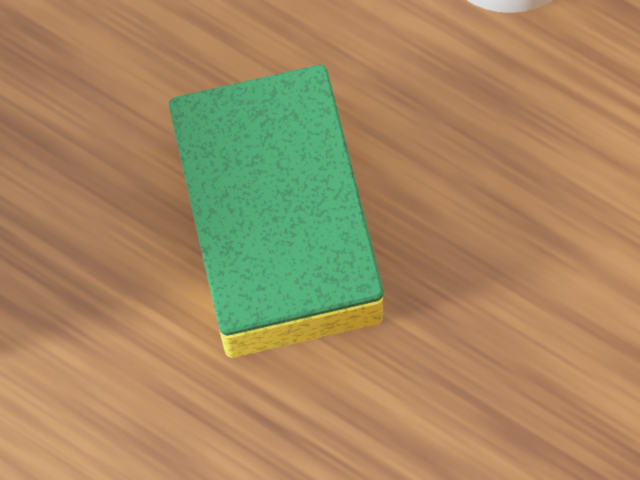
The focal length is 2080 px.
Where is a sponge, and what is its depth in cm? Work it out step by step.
Pixel: (277, 211)
Edge pixels: (248, 80), (308, 339)
Size in the image = √((308 − 248)² + (339 − 80)²) = 266 px
Physical size ≈ 9.6 cm
Depth = focal length × physical size / size in the image = 2080 × 9.6 / 266 = 75.1 cm
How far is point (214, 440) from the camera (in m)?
0.755
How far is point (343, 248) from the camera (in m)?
0.736
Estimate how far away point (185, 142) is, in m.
0.750
